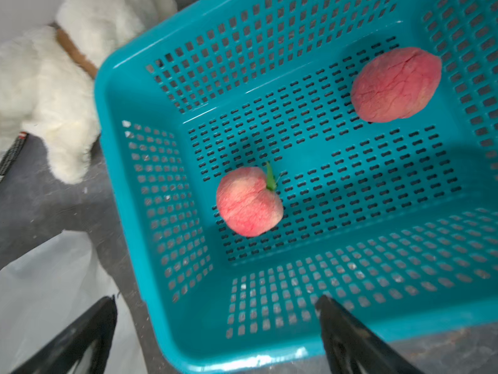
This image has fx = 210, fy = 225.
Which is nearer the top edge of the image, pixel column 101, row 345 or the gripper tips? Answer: The gripper tips are nearer the top of the image than pixel column 101, row 345.
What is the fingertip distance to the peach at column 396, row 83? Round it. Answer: 22 cm in a straight line.
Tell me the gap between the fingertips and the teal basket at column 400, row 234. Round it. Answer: roughly 21 cm
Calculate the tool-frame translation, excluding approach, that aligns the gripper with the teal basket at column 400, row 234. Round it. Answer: You'd move 18 cm to the right and 4 cm down.
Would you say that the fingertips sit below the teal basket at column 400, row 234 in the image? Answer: Yes.
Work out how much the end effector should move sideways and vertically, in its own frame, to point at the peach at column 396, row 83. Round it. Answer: Aligning the claw with the peach at column 396, row 83 in the gripper's own frame takes 15 cm to the right and 8 cm up.
